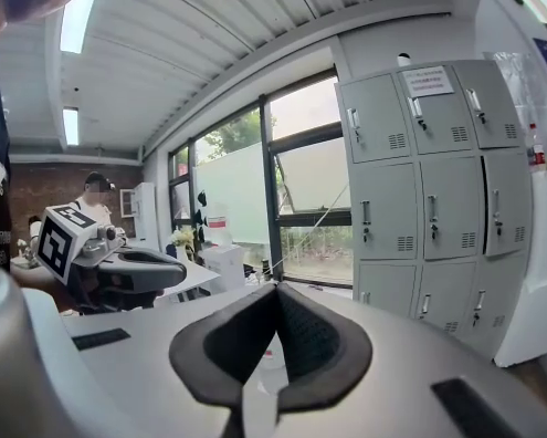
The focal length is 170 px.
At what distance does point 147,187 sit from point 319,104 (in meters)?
3.401

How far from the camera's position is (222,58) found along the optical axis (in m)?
1.353

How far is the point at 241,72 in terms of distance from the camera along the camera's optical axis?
1.410m

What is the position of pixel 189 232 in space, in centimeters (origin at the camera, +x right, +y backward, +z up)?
(-70.7, -132.6, -12.5)

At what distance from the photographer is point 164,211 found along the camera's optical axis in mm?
3198

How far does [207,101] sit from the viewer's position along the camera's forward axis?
184.2 cm

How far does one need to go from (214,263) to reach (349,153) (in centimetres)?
152.6

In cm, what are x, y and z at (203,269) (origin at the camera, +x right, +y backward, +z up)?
(-61.8, -141.2, -45.5)

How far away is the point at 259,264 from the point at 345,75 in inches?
87.11

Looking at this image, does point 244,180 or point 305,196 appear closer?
point 305,196

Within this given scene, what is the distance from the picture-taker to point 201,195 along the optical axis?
265.5 cm

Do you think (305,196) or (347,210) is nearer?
(347,210)

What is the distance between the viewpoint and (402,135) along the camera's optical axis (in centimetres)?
56.7

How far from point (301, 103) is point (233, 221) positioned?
68.96 inches

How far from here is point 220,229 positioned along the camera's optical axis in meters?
1.657

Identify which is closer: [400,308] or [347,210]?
[400,308]

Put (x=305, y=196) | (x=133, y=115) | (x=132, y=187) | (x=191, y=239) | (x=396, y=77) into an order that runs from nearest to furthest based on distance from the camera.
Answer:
(x=396, y=77), (x=191, y=239), (x=305, y=196), (x=133, y=115), (x=132, y=187)

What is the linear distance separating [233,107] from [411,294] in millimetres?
2590

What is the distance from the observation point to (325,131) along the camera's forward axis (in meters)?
1.423

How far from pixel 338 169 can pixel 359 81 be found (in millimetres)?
949

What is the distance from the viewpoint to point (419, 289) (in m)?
0.601

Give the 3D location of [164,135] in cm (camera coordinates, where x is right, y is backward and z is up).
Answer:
(-205.8, -255.7, 151.8)

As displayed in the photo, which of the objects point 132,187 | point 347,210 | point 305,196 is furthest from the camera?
point 132,187
